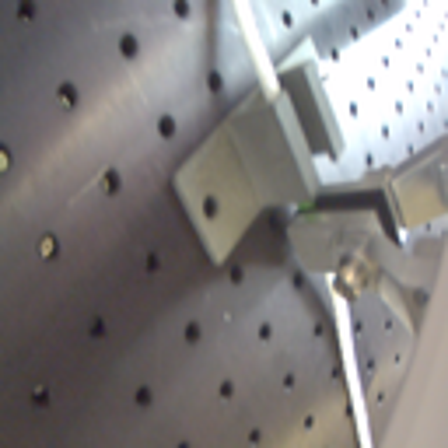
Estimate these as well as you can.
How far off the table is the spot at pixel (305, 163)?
about 2.9 centimetres
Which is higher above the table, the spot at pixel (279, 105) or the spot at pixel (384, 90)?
the spot at pixel (279, 105)
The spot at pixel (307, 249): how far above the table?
about 2.5 centimetres
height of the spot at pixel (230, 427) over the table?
about 0.0 centimetres
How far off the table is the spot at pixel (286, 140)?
about 2.8 centimetres
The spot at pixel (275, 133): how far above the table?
about 2.5 centimetres
